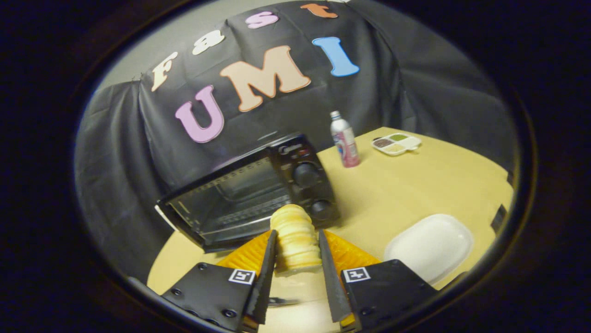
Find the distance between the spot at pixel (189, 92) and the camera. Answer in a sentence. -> The camera is separated from the spot at pixel (189, 92) by 0.529 m.
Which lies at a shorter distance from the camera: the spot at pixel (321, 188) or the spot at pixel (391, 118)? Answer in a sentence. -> Looking at the spot at pixel (321, 188) and the spot at pixel (391, 118), what sits nearer the lens is the spot at pixel (321, 188).
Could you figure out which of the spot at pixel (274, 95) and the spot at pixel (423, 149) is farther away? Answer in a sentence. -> In this photo, of the spot at pixel (274, 95) and the spot at pixel (423, 149), the more distant one is the spot at pixel (274, 95).
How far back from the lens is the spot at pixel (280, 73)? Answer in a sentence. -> The camera's distance to the spot at pixel (280, 73) comes out to 0.529 m.
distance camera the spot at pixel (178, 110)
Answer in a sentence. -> The z-distance from the camera to the spot at pixel (178, 110) is 0.569 m.
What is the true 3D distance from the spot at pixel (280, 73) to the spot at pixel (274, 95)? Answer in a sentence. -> distance from the spot at pixel (280, 73) to the spot at pixel (274, 95) is roughly 0.131 m
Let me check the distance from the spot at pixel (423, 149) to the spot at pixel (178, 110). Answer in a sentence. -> The distance from the spot at pixel (423, 149) to the spot at pixel (178, 110) is 1.139 m.
